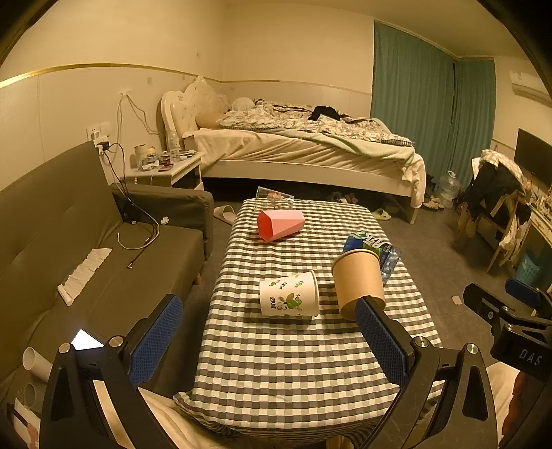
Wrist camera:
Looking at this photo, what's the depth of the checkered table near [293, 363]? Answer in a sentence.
The checkered table near [293, 363] lies at roughly 24.8cm from the camera.
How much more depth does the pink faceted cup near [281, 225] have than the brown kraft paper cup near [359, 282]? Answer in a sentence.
Relative to the camera, the pink faceted cup near [281, 225] is deeper than the brown kraft paper cup near [359, 282] by 16.2cm.
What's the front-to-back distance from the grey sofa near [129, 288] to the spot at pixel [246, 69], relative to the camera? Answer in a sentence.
Along the depth axis, the spot at pixel [246, 69] lies beyond the grey sofa near [129, 288] by 162.7cm.
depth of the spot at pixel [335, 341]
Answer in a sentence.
The distance between the camera and the spot at pixel [335, 341] comes out to 27.4cm.
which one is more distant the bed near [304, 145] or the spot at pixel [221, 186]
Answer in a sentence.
Given the bed near [304, 145] and the spot at pixel [221, 186], the farther one from the lens is the spot at pixel [221, 186].
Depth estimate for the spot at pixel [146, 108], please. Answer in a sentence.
The camera depth at the spot at pixel [146, 108] is 108.3cm.
